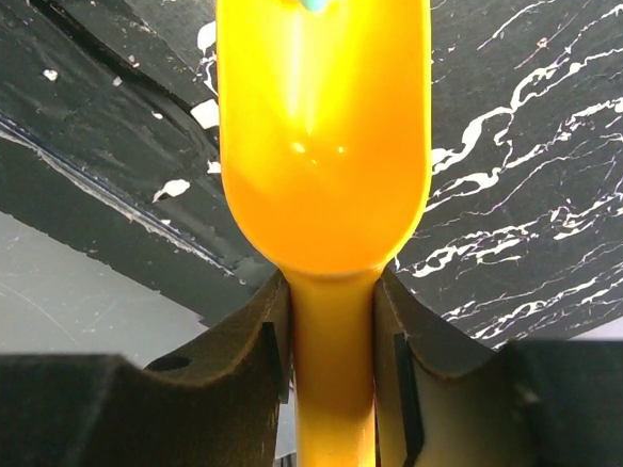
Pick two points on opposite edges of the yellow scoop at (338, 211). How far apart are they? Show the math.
Actual size ~ 5.3 cm
Edge pixels: (232, 211), (421, 211)
Size in pixels = 421 - 232 = 189 px
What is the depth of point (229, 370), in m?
0.07
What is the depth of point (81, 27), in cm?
21.5
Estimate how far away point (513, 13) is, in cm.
24.4
